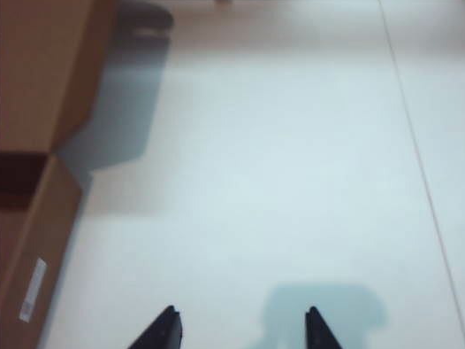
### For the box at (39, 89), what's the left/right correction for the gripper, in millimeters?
200 mm to the left

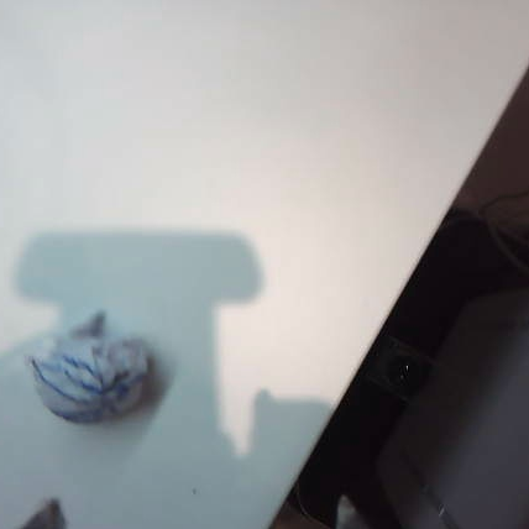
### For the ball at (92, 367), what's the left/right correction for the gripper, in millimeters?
45 mm to the left

